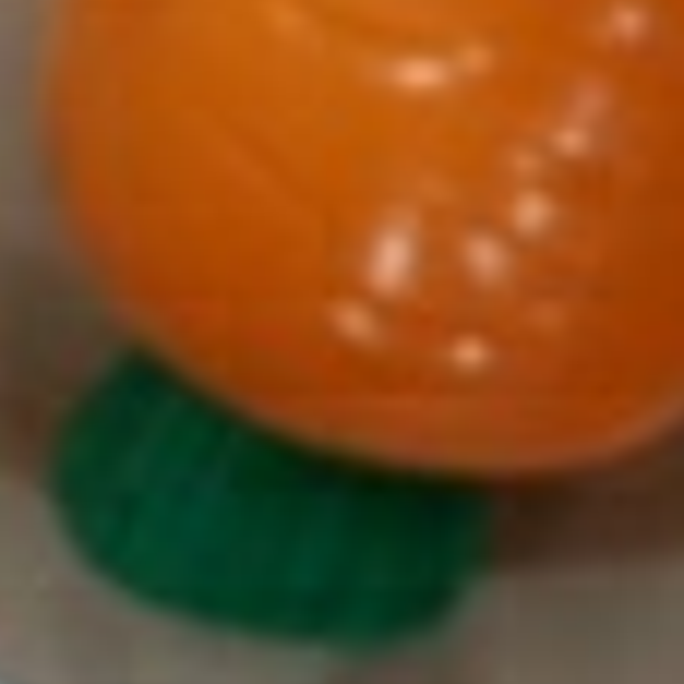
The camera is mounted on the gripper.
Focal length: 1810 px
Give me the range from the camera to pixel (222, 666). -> about 3.9 inches
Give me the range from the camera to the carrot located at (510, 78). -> about 2.4 inches
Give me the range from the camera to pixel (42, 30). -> about 3.9 inches
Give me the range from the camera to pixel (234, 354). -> about 2.8 inches
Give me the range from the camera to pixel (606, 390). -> about 2.8 inches
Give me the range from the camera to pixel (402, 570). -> about 3.2 inches
